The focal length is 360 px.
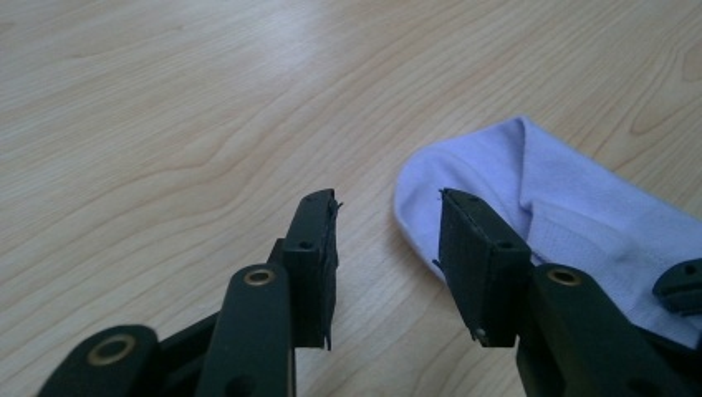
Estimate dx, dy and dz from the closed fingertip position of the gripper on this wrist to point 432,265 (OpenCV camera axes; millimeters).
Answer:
(19, 18, 17)

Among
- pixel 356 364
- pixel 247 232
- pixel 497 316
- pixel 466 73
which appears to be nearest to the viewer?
pixel 497 316

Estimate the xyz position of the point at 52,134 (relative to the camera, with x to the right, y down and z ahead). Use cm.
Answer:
(-13.7, -2.9, 16.4)

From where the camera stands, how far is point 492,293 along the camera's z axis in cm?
7.2

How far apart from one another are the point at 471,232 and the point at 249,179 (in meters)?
0.103

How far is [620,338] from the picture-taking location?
2.07 inches

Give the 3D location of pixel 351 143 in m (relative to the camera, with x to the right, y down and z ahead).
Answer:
(0.001, -0.025, 0.165)

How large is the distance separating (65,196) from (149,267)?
0.175 feet

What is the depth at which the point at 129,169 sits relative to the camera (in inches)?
6.10

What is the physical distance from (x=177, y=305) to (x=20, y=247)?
2.70 inches

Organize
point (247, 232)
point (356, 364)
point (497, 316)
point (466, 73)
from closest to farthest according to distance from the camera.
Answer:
point (497, 316), point (356, 364), point (247, 232), point (466, 73)

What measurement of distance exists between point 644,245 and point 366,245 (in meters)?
0.097

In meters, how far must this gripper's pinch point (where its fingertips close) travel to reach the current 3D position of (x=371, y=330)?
0.041

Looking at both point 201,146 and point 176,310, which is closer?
point 176,310

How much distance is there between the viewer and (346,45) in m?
0.199

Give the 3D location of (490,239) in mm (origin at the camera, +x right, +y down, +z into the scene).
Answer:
(29, 8, 73)

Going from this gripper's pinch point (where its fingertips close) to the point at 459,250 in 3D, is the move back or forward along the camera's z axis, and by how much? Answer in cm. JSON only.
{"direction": "back", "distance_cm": 2.5}

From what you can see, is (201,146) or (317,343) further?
(201,146)

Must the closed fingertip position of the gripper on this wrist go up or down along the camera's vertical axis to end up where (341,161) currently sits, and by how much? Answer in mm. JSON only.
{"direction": "up", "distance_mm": 23}

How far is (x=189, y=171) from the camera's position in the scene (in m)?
0.155

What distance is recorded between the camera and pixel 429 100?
7.06 inches

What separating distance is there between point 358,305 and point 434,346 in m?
0.029

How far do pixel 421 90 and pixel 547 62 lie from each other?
0.076 meters

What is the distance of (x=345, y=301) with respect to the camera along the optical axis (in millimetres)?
128

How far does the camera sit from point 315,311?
75 mm

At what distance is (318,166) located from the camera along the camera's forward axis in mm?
158

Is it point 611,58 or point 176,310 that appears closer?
point 176,310
